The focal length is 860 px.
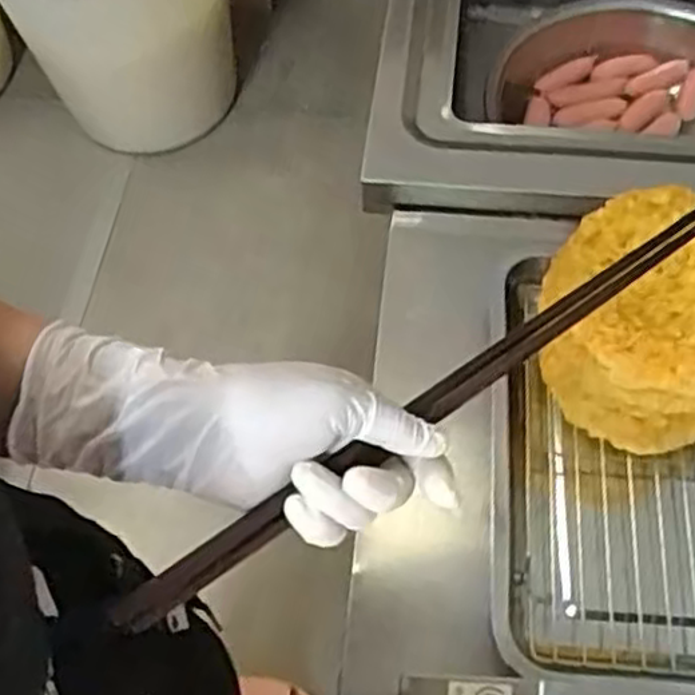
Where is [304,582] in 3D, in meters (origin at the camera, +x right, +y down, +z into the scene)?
(-0.062, 0.330, 1.268)

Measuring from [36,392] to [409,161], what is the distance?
1.337ft

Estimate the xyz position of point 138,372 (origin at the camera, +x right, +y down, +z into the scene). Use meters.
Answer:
(-0.091, 0.010, 0.379)

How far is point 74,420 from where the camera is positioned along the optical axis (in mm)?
380

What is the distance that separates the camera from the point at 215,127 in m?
1.701

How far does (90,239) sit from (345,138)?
60.5 centimetres

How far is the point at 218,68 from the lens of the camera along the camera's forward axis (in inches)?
66.18

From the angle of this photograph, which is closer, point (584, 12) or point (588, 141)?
point (588, 141)

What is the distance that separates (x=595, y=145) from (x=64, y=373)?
50.1 centimetres

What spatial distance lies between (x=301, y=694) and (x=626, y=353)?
35.72 inches

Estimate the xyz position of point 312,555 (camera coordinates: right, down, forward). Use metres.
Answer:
(-0.050, 0.292, 1.261)

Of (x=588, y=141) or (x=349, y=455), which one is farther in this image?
(x=588, y=141)

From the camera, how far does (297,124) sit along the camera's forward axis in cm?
166.1

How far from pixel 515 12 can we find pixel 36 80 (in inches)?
40.13

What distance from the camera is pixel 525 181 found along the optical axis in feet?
2.255

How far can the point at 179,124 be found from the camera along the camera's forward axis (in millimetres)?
1717

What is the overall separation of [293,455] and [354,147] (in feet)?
4.341

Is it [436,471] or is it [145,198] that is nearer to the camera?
[436,471]

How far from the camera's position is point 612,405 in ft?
1.858

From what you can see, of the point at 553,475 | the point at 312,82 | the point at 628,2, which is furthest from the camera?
the point at 312,82

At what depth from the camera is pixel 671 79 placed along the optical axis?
106.7cm

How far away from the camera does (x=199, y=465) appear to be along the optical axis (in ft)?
1.229

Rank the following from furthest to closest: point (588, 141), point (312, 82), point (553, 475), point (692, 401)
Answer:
1. point (312, 82)
2. point (588, 141)
3. point (553, 475)
4. point (692, 401)
